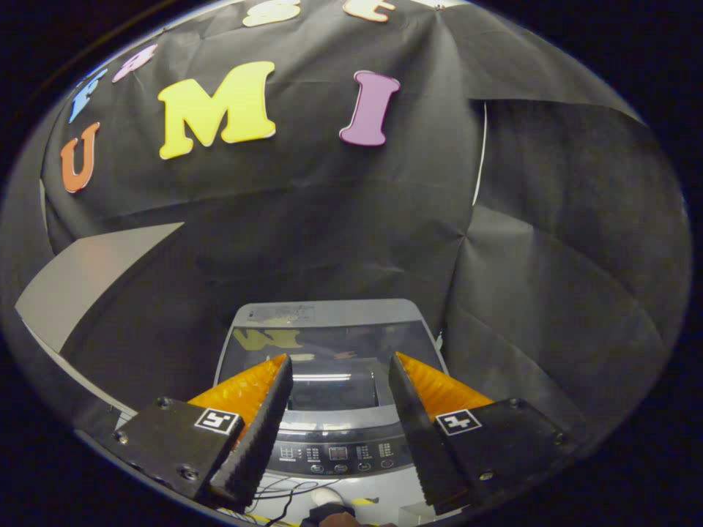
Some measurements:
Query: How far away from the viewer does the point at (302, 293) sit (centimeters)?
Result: 93 centimeters
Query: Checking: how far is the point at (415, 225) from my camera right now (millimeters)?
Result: 768 millimeters
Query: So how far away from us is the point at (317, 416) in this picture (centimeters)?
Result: 23 centimeters
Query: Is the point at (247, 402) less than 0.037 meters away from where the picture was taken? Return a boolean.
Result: false
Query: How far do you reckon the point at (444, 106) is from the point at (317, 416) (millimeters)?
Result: 862 millimeters
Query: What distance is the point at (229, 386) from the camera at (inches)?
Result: 4 inches
